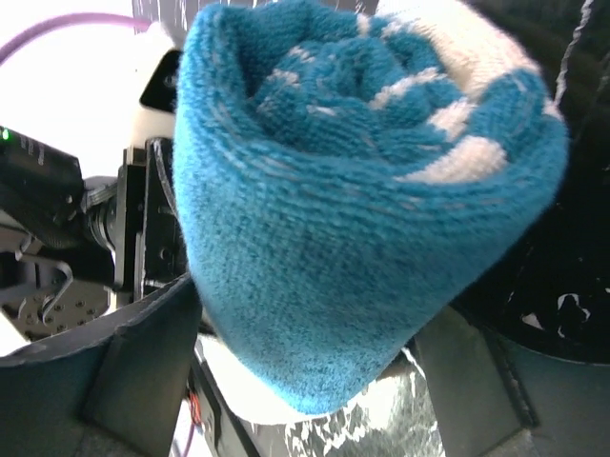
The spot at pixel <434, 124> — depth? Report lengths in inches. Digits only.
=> 3
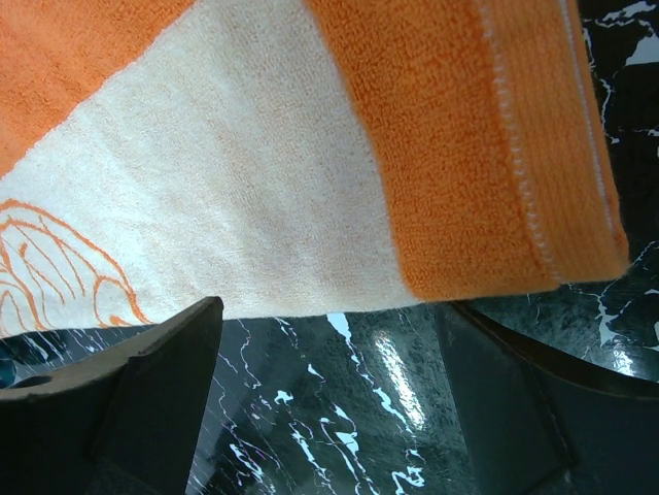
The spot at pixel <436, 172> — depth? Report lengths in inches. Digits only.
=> 5
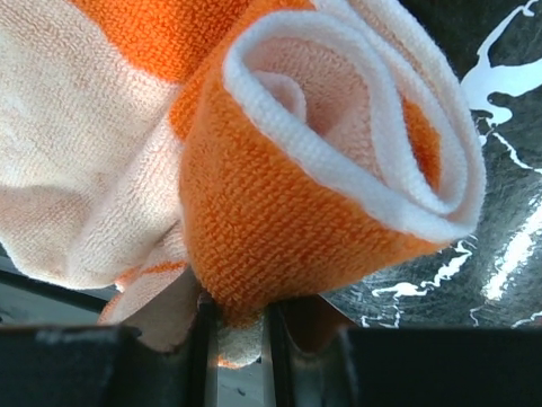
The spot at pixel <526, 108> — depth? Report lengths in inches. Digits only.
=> 5
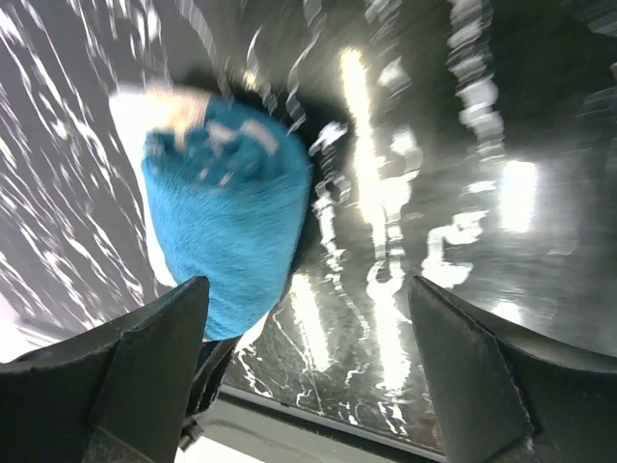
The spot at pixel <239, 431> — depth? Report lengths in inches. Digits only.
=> 20
